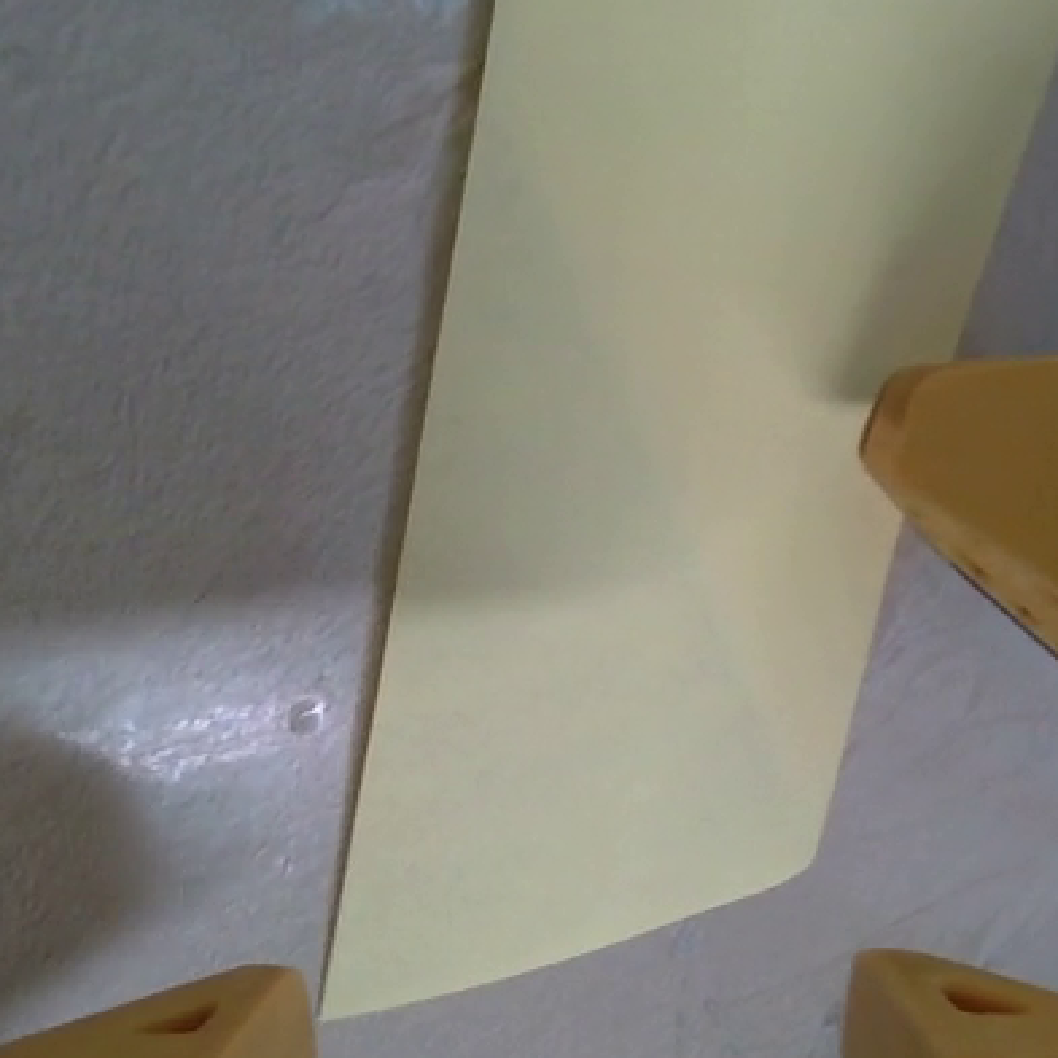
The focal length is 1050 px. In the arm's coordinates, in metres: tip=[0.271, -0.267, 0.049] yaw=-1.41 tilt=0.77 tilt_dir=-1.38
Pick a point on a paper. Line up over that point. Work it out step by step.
Paper: pixel (736, 195)
Spot straight below the gripper: (358, 835)
Offset right in the image: about 0.054 m
Offset up in the image: about 0.064 m
Image right, in the arm's axes = (cos(yaw), sin(yaw)) = (cos(-1.41), sin(-1.41)) = (0.160, -0.987)
Image up, in the arm's axes = (-sin(yaw), cos(yaw)) = (0.987, 0.160)
Move = offset right * image right + offset up * image up = 0.054 * (0.160, -0.987) + 0.064 * (0.987, 0.160) = (0.072, -0.043) m
Goal = tip + move = (0.271, -0.267) + (0.072, -0.043) = (0.343, -0.310) m
Distance to move = sqrt(0.072^2 + (-0.043)^2) = 0.084 m
Already lined up (within 0.02 m)? 0.084 >= 0.02, so no
